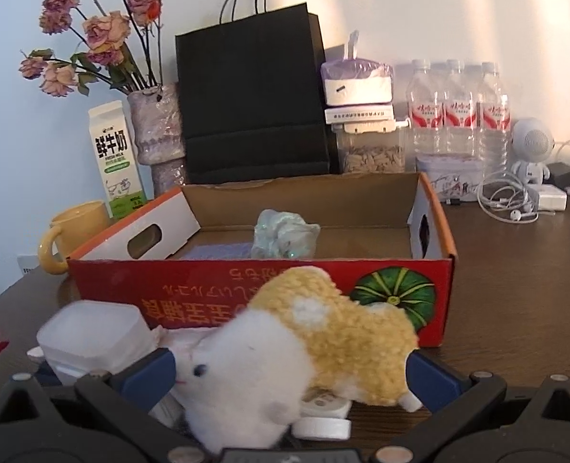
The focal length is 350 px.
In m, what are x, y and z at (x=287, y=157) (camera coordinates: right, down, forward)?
(0.003, -0.123, 0.582)

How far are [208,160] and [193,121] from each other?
7.8 cm

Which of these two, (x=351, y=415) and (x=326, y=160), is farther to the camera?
(x=326, y=160)

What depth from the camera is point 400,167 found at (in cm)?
53.5

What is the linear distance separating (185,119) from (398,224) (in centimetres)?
42.1

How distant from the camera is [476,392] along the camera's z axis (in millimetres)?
72

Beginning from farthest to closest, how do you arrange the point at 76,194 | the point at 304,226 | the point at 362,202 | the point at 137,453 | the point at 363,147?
1. the point at 76,194
2. the point at 363,147
3. the point at 362,202
4. the point at 304,226
5. the point at 137,453

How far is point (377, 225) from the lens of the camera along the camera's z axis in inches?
17.40

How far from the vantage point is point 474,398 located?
0.069 m

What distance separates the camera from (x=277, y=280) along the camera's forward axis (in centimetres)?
19.9

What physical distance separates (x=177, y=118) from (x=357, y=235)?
416 millimetres

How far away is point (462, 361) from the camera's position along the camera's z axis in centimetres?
21.2

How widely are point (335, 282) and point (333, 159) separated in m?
0.381

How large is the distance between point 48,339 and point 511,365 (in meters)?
0.292

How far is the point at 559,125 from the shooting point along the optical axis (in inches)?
20.49

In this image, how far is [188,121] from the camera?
24.13 inches

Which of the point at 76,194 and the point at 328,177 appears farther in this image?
the point at 76,194

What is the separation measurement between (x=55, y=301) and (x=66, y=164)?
655mm

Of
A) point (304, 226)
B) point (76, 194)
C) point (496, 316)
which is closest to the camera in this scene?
point (496, 316)

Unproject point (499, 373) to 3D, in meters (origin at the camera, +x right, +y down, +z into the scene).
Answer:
(0.145, 0.092, 0.193)

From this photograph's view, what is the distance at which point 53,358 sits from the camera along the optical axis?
152 millimetres

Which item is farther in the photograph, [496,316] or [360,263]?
[496,316]

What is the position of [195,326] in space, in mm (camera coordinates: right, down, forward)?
(-75, 78, 282)
